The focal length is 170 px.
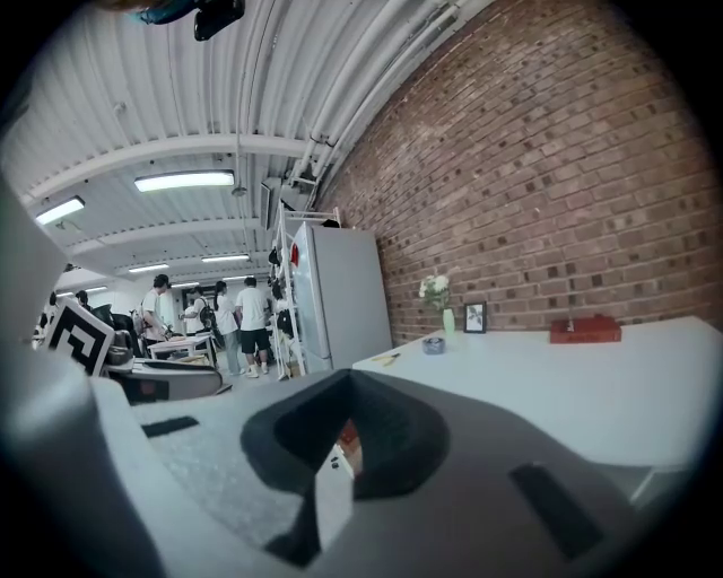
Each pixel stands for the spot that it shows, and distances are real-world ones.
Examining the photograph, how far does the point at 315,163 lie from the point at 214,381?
215.7cm

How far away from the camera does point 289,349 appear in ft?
5.570

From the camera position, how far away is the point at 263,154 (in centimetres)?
156.8

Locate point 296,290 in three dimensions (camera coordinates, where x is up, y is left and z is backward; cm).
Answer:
(-2.6, 45.2, -128.2)

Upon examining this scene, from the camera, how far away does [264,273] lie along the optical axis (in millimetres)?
3803

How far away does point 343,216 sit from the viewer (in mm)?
1751

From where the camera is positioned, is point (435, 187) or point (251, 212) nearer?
point (435, 187)

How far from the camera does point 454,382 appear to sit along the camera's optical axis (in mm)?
378

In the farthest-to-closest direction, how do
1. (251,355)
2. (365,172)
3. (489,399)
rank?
(251,355)
(365,172)
(489,399)

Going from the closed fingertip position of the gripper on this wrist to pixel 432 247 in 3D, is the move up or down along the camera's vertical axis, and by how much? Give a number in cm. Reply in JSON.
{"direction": "up", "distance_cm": 28.3}

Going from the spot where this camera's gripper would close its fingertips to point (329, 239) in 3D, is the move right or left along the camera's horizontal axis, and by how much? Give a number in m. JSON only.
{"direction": "left", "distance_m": 0.156}

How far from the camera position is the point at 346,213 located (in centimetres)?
170.8

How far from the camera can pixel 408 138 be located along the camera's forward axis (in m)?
0.912

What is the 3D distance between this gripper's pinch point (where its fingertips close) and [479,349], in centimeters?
65.1

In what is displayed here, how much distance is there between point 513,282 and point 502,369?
0.431 metres

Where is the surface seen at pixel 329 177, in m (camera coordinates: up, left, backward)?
(1.395, 0.325, -1.939)

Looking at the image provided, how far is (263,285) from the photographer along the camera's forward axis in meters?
3.781

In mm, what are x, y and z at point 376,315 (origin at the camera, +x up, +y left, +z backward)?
(-196, -151, -1163)

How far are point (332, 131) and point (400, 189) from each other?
39.88 inches

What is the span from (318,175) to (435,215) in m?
1.476

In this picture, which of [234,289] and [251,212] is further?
[234,289]

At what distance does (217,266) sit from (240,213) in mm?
1637

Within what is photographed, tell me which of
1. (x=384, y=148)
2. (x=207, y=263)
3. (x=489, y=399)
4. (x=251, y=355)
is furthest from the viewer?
(x=207, y=263)

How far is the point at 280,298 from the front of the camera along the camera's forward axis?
6.583 ft

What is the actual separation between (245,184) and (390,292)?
242.8 cm

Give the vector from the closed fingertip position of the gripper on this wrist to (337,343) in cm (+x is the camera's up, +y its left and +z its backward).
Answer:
(-28.5, 9.9, -88.0)

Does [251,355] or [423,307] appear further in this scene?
[251,355]
